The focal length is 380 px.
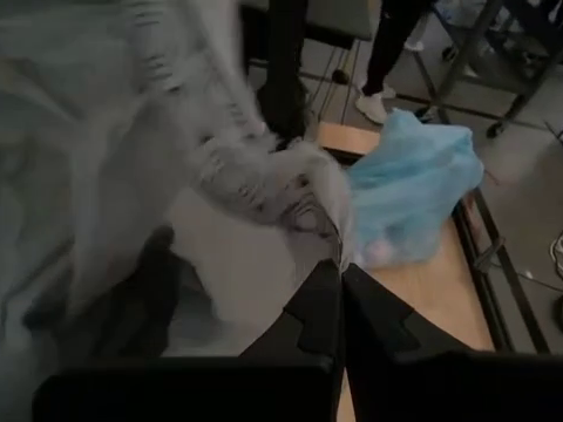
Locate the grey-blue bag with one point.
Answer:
[324,239]

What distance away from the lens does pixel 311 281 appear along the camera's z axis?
8.9cm

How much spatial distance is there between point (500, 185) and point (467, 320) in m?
1.652

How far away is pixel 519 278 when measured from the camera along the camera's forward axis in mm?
1586

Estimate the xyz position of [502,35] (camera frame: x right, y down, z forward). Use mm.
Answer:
(1365, -1083, 2282)

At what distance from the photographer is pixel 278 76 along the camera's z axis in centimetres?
54.7

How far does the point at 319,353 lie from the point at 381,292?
0.091 feet

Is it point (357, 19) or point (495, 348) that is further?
point (357, 19)

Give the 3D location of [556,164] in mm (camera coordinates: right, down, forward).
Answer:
(1646, -277, 2194)

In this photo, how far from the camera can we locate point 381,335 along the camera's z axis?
63mm

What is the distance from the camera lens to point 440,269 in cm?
65.6

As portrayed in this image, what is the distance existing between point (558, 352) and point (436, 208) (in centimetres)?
125.6

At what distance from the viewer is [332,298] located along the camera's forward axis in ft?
0.259

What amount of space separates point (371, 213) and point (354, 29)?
1.810 feet

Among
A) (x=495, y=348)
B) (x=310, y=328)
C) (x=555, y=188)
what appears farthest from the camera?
(x=555, y=188)

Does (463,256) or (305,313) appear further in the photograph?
(463,256)

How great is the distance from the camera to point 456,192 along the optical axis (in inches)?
23.42

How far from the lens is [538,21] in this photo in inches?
75.59
